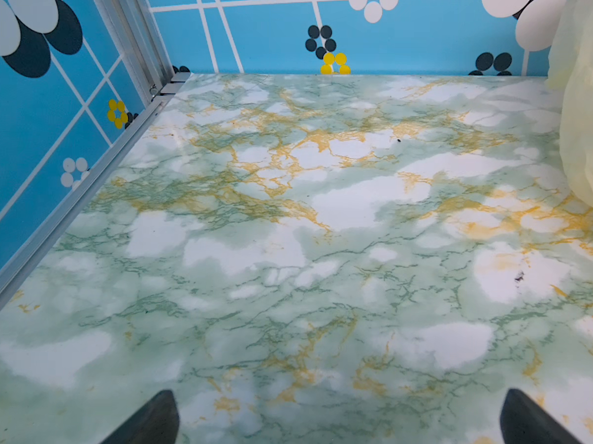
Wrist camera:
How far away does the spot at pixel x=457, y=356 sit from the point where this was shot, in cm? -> 16.7 cm or so.
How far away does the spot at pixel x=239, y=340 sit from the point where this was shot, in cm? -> 19.3 cm or so.
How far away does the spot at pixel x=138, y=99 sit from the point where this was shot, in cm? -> 46.0 cm or so.
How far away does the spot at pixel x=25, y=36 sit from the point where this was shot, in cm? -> 32.4 cm or so.
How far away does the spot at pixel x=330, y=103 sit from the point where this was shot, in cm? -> 34.2 cm or so.
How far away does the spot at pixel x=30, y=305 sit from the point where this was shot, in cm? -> 23.1 cm or so.
